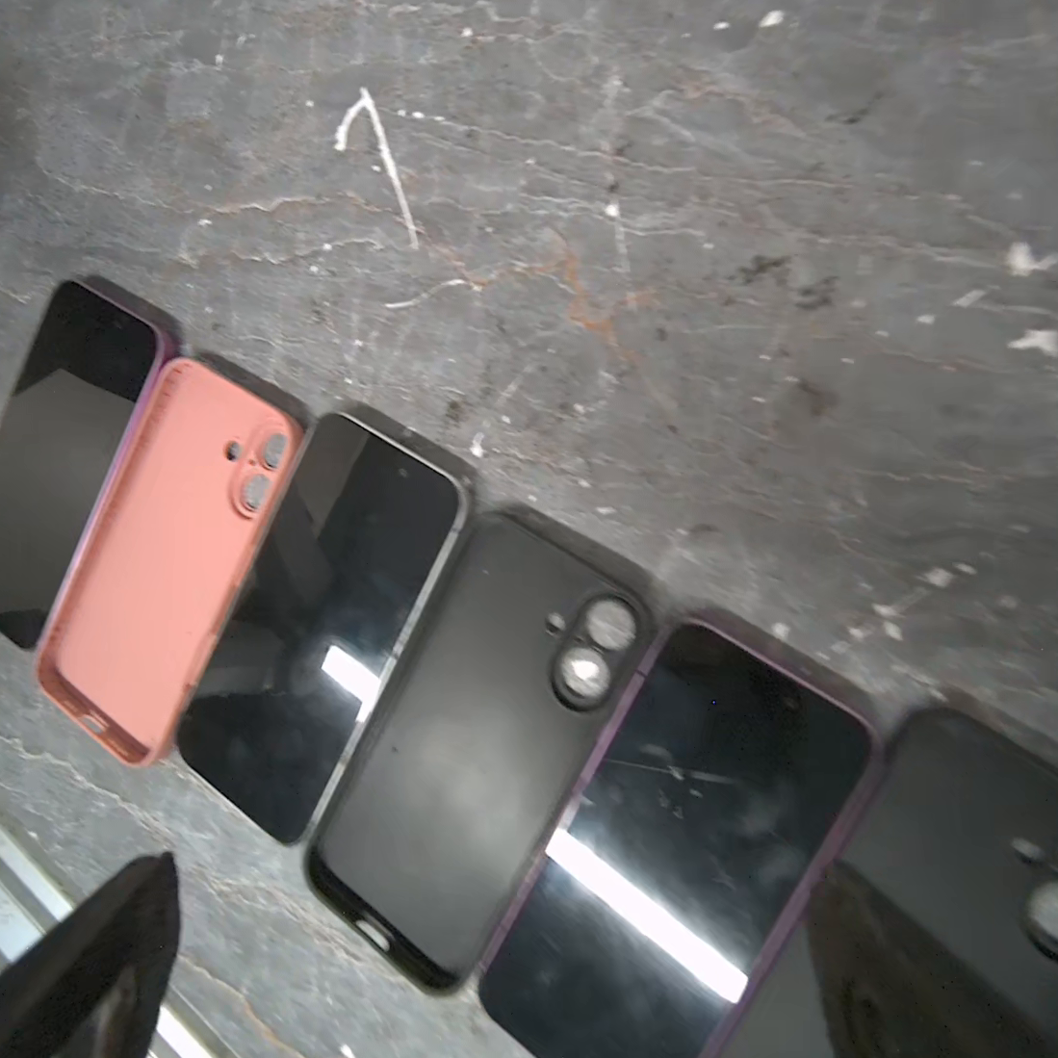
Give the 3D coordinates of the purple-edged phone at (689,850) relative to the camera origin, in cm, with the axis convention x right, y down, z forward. (6.3, 9.9, 20.8)
